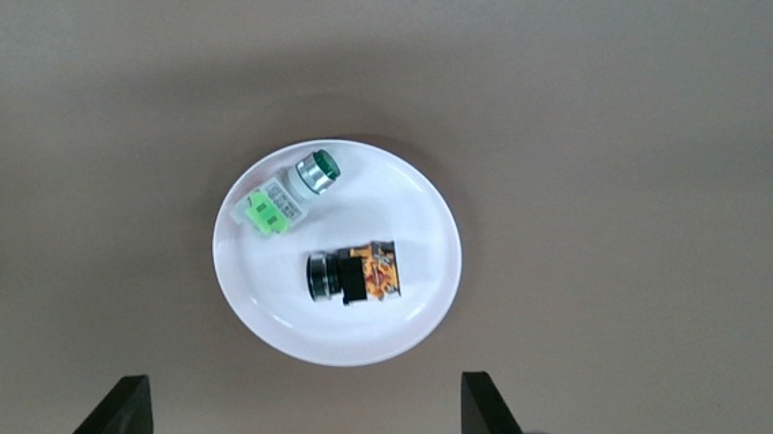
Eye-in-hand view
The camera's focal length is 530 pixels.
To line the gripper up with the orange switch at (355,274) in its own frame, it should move 2.4 centimetres to the right and 2.5 centimetres down.
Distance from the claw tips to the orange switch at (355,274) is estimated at 21.7 centimetres.
